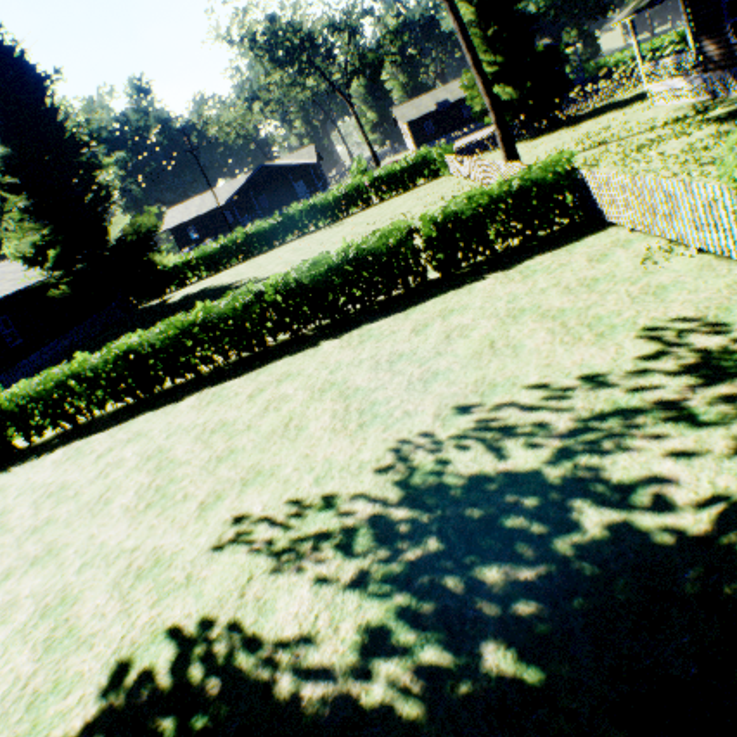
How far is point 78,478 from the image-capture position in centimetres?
1245

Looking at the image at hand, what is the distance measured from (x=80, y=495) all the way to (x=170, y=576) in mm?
5057

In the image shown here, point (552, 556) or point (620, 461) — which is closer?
point (552, 556)

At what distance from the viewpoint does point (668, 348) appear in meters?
7.66

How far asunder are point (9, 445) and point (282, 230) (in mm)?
25755

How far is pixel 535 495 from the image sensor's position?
6.23 meters

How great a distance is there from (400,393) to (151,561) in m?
4.59

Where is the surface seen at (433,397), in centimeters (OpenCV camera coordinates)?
(103, 42, 912)

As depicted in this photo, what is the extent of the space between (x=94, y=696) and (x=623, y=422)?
655 cm

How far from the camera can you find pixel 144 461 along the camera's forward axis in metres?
11.8

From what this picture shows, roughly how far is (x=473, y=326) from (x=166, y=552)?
671 cm

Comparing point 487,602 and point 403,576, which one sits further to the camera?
point 403,576

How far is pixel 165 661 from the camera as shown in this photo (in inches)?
247

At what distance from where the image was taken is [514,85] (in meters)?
34.8

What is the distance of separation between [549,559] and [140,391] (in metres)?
13.3

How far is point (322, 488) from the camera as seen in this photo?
317 inches

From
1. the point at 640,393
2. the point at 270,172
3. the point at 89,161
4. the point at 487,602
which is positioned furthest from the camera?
the point at 270,172

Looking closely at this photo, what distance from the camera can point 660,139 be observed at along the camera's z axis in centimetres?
1906

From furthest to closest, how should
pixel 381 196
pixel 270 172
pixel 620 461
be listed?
pixel 270 172 > pixel 381 196 > pixel 620 461

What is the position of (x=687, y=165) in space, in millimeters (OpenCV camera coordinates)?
(8838, -5672, 15132)

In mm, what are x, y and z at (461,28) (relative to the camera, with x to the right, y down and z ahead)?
(4186, -15341, 23444)

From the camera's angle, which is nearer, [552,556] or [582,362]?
[552,556]

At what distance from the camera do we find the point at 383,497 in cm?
730
